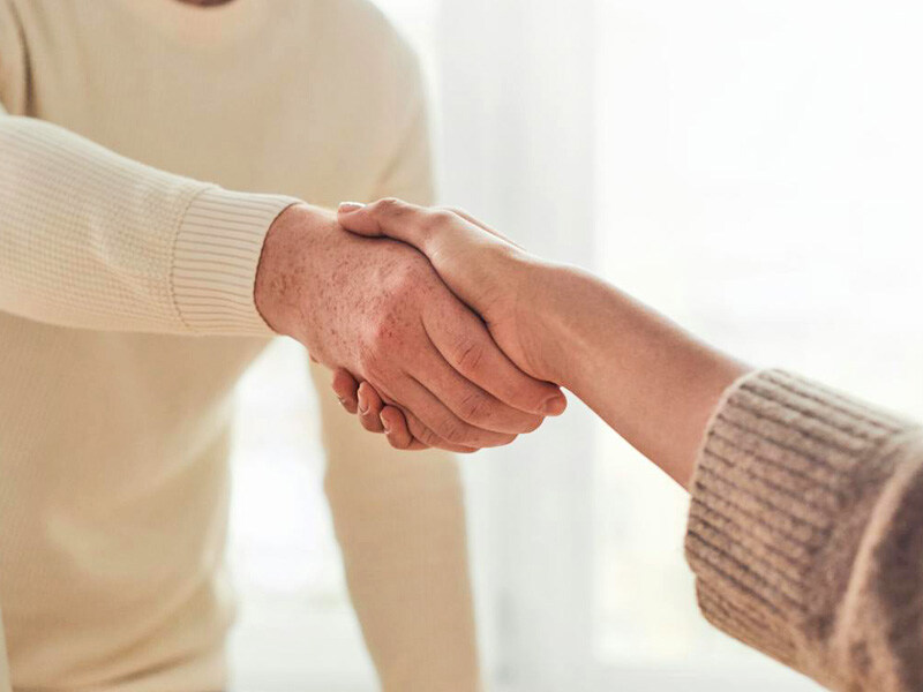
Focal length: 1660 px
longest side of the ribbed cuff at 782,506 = 12 centimetres
